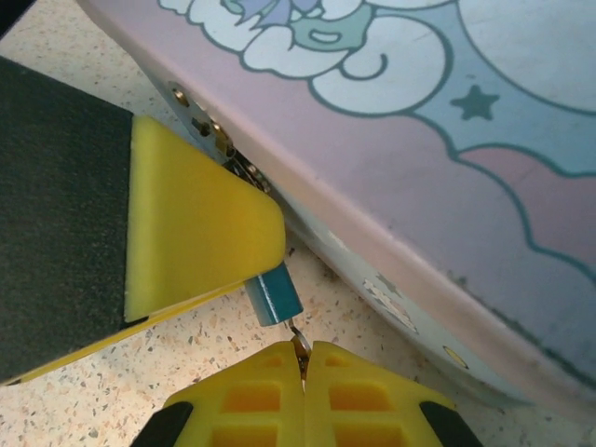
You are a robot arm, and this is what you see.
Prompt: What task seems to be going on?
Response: Unlocking a pastel box

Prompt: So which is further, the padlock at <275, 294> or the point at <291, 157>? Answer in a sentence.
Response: Ranking the padlock at <275, 294> and the point at <291, 157> by depth, the farther comes out as the padlock at <275, 294>.

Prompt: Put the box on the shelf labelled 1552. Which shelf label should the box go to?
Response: Shelf 1552

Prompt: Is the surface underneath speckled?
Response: Yes, it's speckled.

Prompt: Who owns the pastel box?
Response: The photo doesn't show who owns the box.

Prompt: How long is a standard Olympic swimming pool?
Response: A standard Olympic swimming pool is 50 metres long.

